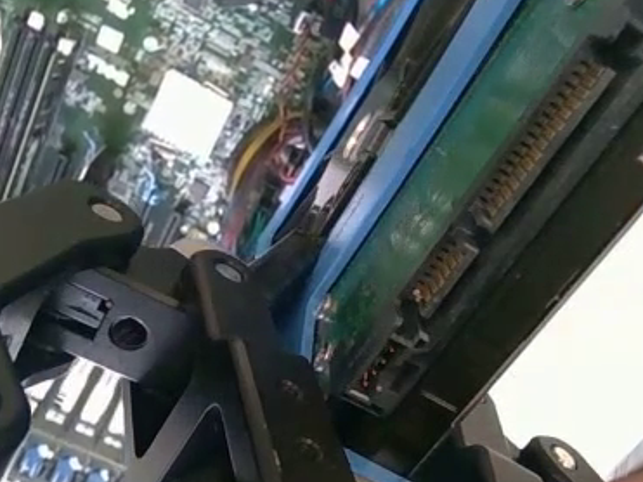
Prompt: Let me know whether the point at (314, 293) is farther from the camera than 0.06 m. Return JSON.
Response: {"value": true}

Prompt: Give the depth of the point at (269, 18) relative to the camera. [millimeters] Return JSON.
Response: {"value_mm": 430}

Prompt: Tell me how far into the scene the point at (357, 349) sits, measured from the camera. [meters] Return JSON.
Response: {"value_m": 0.115}

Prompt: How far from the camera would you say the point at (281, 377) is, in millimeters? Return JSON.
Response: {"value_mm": 92}

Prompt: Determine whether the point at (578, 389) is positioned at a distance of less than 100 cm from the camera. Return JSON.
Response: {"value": true}

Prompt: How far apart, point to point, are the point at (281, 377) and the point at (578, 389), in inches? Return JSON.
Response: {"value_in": 21.0}

